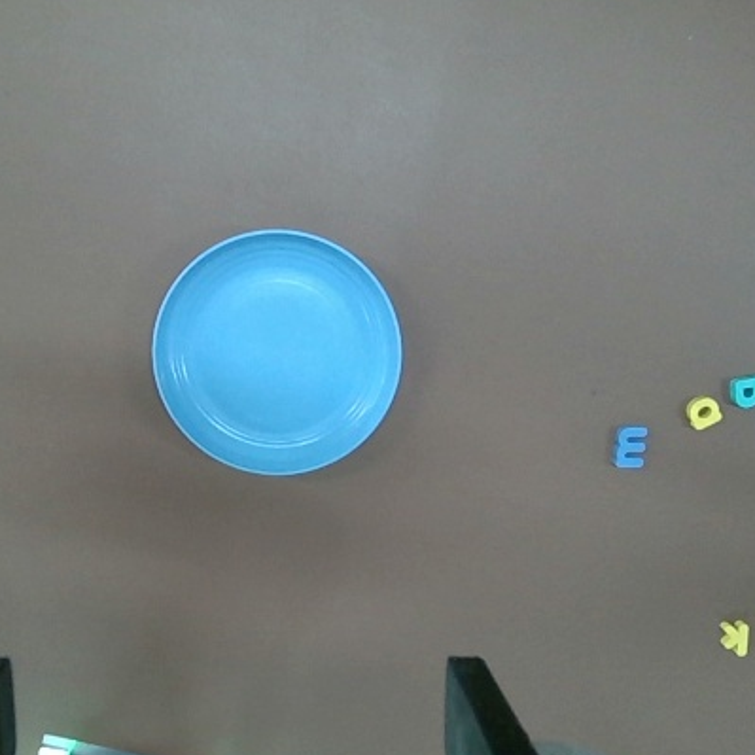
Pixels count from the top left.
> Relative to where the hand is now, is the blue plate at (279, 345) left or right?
Pretty sure it's right.
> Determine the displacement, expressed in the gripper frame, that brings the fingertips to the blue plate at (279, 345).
It's 0.4 inches to the right, 2.6 inches up and 17.3 inches forward in the gripper's frame.
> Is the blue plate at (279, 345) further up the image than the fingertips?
Yes.
